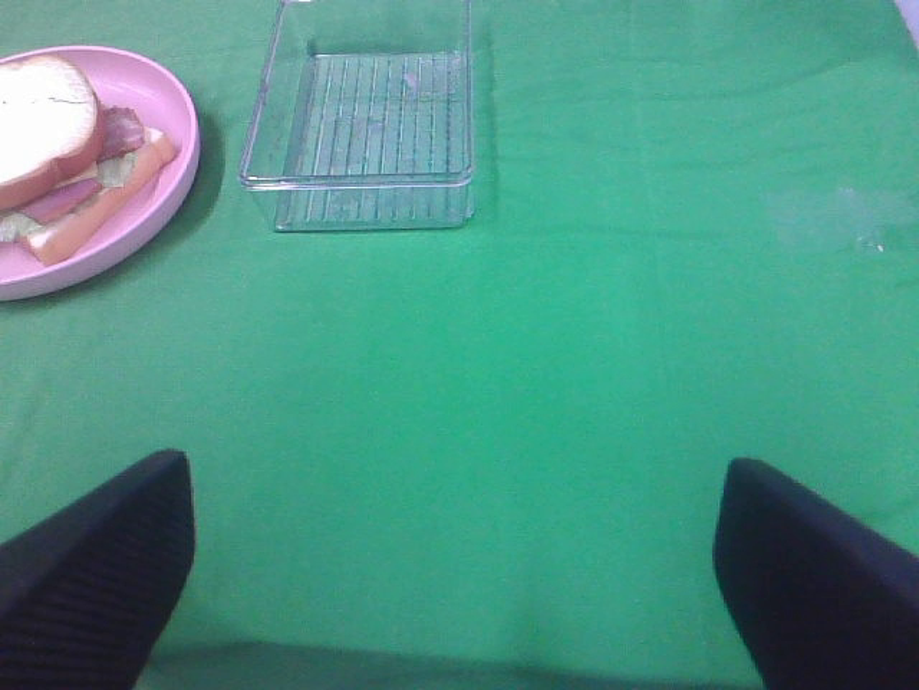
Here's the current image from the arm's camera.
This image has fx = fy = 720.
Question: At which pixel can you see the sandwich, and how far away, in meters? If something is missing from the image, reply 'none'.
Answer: (50, 144), 0.418 m

